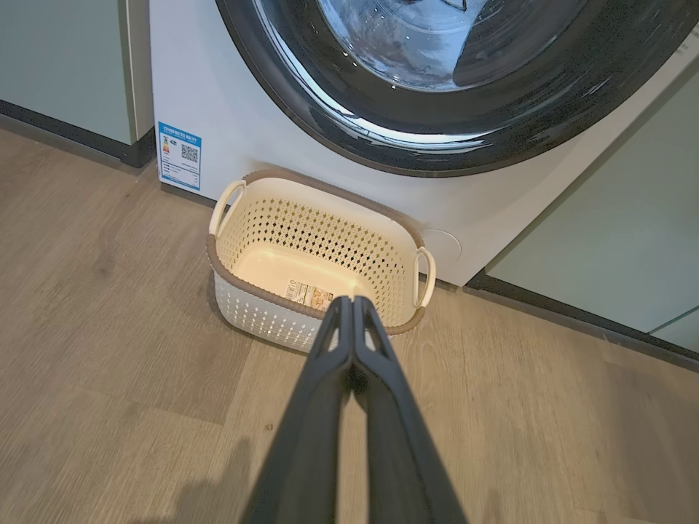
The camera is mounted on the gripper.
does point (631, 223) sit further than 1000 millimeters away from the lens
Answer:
No
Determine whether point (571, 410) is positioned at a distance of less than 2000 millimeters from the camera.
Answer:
Yes
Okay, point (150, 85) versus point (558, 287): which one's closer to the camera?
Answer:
point (150, 85)
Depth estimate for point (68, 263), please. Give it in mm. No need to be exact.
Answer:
508
